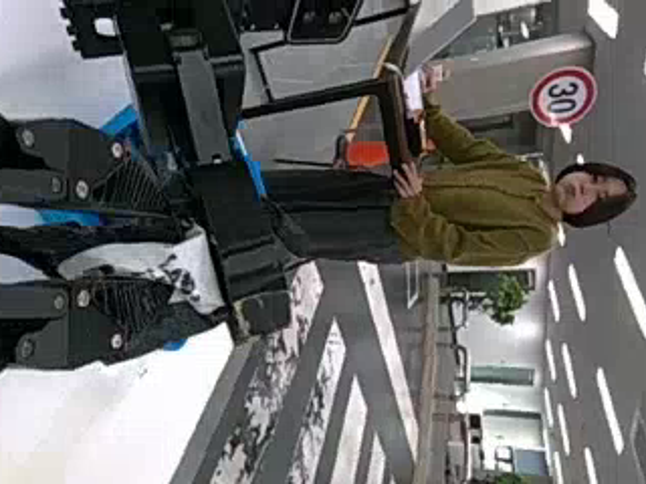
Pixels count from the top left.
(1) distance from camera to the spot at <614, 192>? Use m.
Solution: The spot at <614, 192> sits about 1.39 meters away.
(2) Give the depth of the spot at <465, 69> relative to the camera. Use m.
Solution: The depth is 4.95 meters.
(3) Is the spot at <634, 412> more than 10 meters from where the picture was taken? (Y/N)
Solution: N
